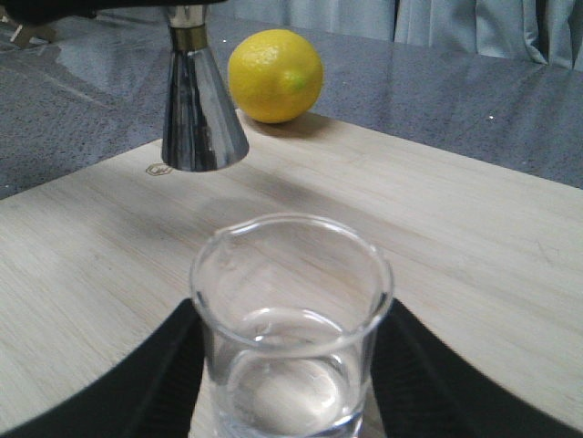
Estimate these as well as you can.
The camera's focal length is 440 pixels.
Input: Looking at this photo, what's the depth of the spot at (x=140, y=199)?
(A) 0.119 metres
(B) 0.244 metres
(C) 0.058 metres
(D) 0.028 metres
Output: (B)
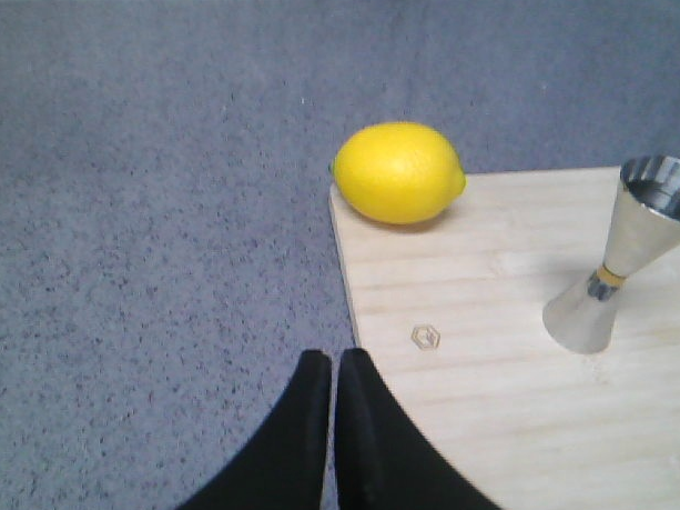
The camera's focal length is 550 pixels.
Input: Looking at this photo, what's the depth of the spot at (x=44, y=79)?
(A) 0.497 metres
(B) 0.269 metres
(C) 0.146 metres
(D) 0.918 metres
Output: (A)
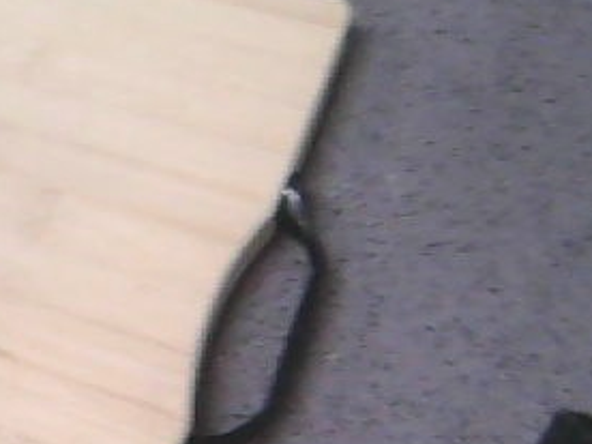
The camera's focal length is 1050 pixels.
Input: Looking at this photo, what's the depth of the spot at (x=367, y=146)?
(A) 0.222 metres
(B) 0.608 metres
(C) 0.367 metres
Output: (C)
